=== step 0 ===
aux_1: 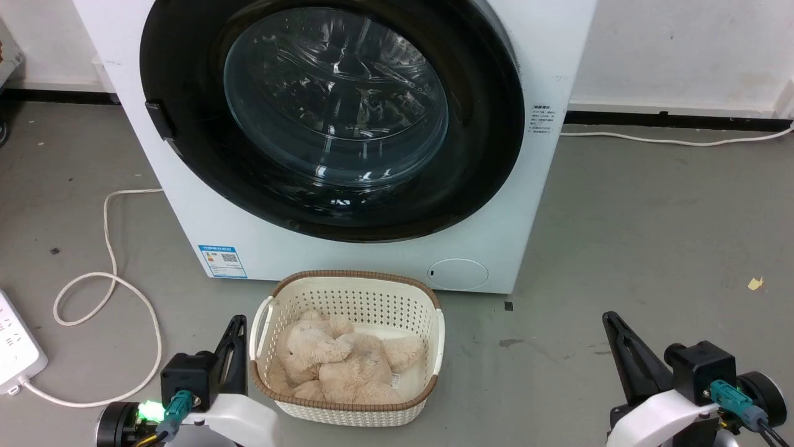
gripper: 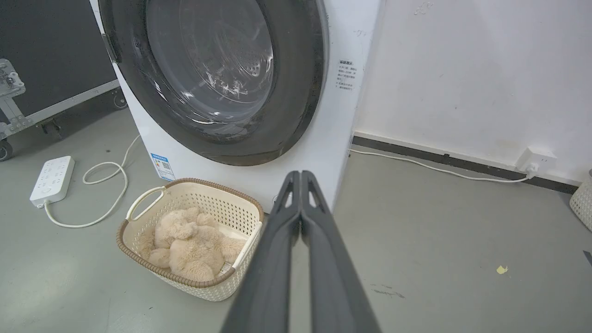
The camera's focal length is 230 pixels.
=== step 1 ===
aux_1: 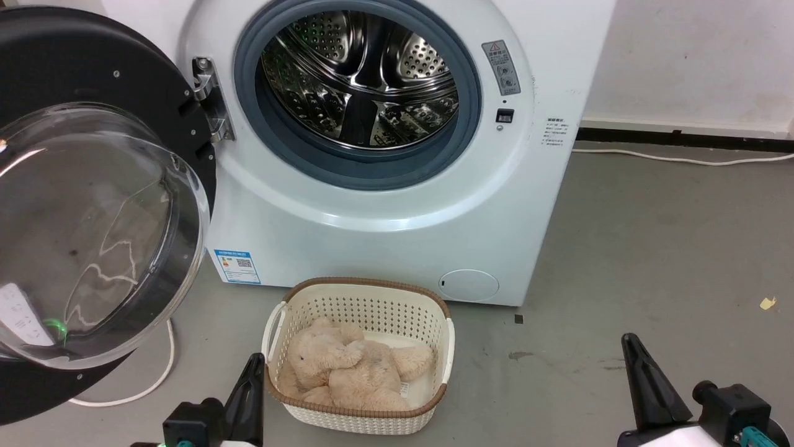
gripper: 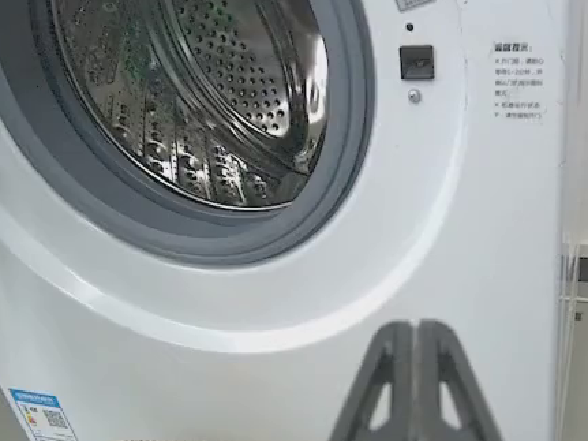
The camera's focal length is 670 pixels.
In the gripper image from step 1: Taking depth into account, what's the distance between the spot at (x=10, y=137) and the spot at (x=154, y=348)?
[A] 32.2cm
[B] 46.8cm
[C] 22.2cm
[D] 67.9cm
[C]
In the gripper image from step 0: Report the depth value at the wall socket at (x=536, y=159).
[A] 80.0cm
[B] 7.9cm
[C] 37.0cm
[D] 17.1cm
[A]
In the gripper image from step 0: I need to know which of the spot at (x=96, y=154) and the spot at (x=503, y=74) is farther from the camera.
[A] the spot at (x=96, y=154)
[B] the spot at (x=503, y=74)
[A]
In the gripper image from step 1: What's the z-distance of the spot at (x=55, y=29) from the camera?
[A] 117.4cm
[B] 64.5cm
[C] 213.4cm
[B]
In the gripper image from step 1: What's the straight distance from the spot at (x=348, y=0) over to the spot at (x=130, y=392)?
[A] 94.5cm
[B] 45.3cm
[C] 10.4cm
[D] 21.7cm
[B]
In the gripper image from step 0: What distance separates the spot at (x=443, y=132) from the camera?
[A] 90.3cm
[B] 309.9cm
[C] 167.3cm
[A]
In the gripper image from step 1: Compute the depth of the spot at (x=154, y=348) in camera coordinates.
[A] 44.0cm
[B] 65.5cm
[B]
